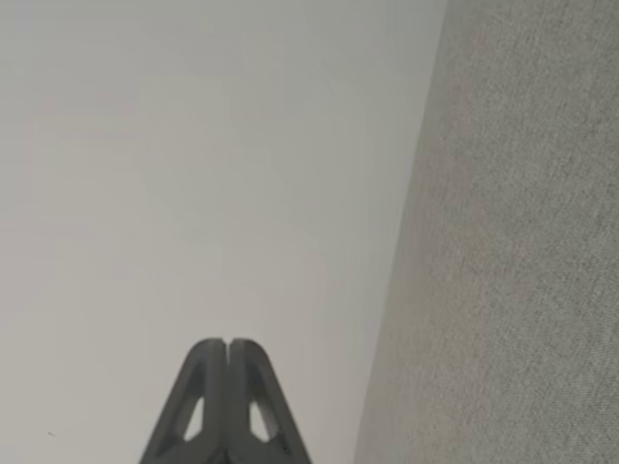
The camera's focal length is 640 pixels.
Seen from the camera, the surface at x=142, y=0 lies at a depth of 50 centimetres.
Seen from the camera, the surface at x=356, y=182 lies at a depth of 61 centimetres.
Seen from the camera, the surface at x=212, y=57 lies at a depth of 53 centimetres.
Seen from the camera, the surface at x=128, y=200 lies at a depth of 56 centimetres.
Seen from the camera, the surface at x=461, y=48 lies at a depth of 35 centimetres.
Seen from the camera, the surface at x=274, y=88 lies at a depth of 55 centimetres.
